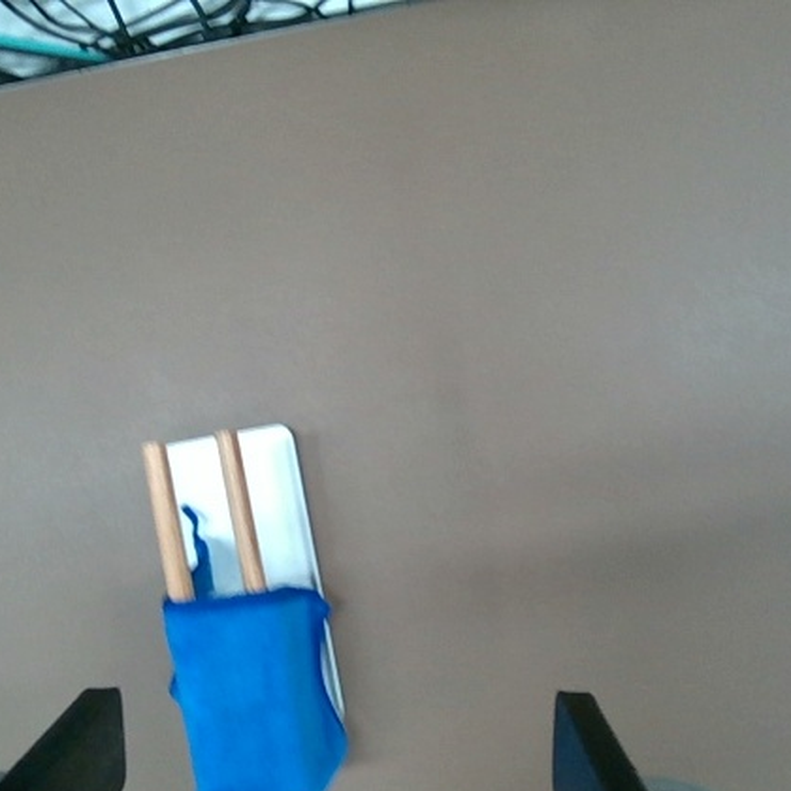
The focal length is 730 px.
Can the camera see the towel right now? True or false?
True
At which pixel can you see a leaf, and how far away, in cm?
Leaf not visible
